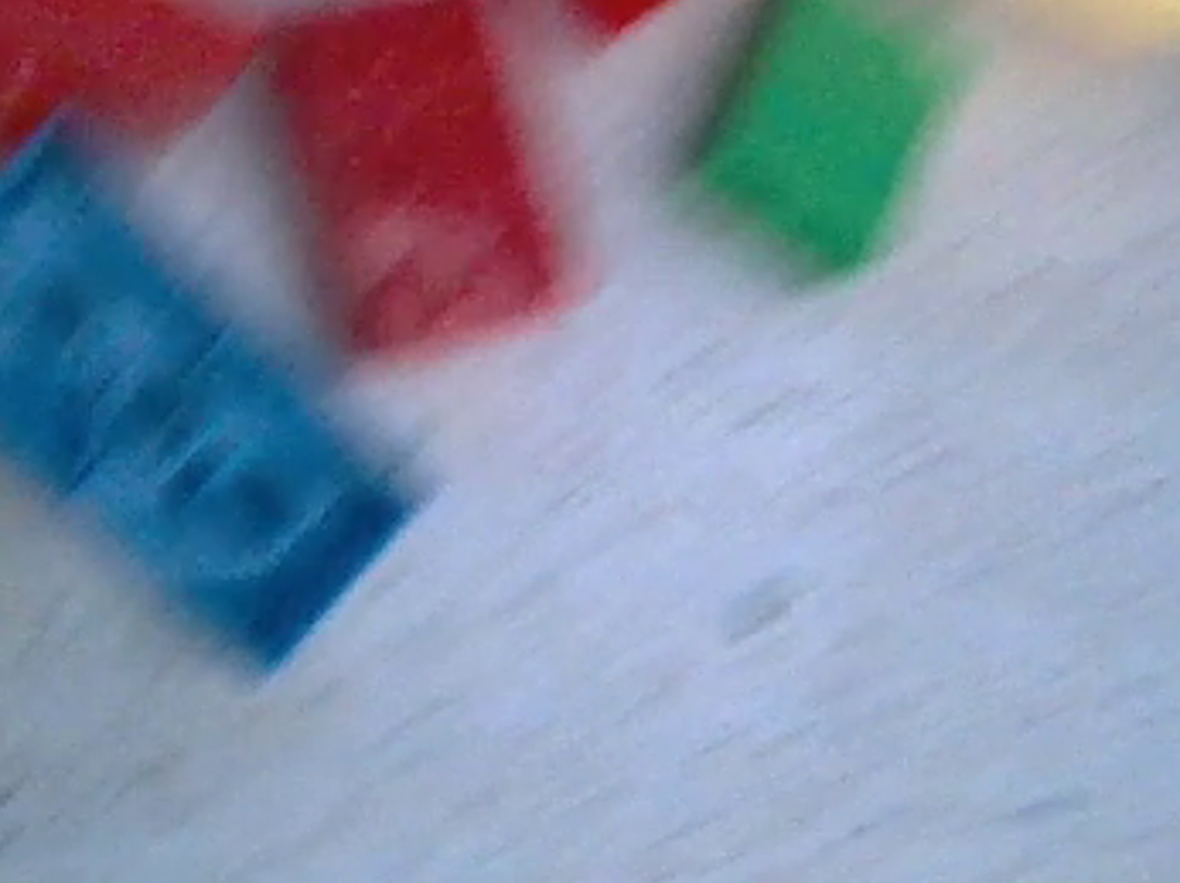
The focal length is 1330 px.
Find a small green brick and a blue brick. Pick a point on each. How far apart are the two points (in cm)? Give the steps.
Small green brick: at (847, 80), depth ≈ 20.5 cm
Blue brick: at (42, 318), depth ≈ 15.7 cm
Gap in the image plane ≈ 11.7 cm
Depth gap = 20.5 - 15.7 = 4.8 cm
Straight-line distance = √(gap in the image plane² + depth gap²) = √(11.7² + 4.8²) = 12.6 cm
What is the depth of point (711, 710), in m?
0.214
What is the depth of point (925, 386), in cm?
22.9
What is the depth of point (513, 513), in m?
0.201
